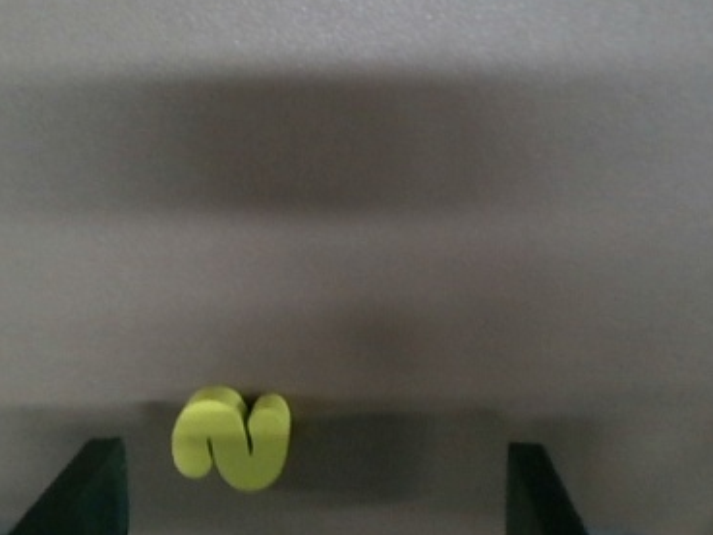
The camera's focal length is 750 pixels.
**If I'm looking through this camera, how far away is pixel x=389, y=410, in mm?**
About 171 mm.

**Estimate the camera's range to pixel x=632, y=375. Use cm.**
Maybe 16.7 cm.

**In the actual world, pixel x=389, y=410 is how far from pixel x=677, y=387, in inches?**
Estimated: 2.5 in.

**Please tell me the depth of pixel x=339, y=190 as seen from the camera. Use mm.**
158 mm from the camera.

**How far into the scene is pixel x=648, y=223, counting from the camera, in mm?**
Depth: 158 mm.

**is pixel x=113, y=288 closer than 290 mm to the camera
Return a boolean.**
True

